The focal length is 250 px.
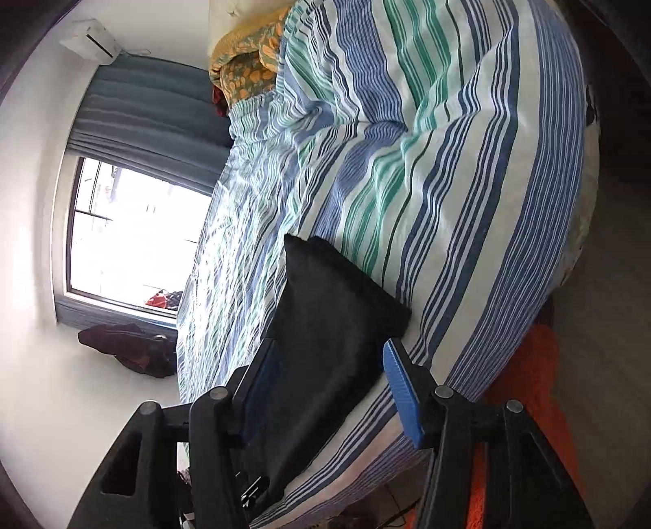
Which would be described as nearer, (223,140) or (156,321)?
(223,140)

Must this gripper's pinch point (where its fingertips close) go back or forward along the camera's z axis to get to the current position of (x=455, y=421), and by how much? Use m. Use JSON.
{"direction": "back", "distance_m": 0.072}

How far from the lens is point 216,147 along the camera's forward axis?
2.018 metres

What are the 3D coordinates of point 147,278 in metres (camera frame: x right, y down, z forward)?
(-2.528, -0.004, 2.868)

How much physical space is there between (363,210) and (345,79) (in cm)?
16.8

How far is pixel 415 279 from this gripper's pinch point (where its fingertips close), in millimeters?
65

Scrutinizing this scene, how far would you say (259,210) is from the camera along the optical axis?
524 mm

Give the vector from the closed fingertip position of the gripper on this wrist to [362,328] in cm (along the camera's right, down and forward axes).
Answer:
(2.1, -0.5, 3.0)

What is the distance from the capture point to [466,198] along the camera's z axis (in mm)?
117

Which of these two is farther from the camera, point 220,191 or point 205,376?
point 220,191

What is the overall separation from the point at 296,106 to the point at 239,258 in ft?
1.299

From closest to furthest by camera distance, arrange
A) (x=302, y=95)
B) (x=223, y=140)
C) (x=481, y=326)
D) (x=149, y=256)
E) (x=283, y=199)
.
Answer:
(x=481, y=326), (x=302, y=95), (x=283, y=199), (x=223, y=140), (x=149, y=256)

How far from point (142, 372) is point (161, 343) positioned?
463 mm

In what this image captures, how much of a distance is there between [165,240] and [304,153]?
315.4 cm

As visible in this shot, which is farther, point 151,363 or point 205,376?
point 151,363

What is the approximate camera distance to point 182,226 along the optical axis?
268.2cm

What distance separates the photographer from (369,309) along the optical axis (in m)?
0.157

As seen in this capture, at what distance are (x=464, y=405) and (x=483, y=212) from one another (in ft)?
0.317

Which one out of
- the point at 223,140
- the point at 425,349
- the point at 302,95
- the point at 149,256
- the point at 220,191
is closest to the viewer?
the point at 425,349

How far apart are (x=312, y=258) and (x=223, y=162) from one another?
244.3 centimetres

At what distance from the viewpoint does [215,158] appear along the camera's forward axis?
6.788ft

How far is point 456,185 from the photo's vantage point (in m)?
0.121

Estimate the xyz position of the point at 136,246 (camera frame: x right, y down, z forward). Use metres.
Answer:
(-2.457, -0.411, 2.508)

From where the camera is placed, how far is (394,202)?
0.523 ft

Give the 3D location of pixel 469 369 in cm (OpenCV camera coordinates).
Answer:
(7.9, 5.0, 11.6)

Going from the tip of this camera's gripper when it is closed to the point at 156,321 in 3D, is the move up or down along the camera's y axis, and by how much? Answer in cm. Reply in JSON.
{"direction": "down", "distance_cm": 53.0}

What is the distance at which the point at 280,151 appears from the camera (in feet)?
1.539
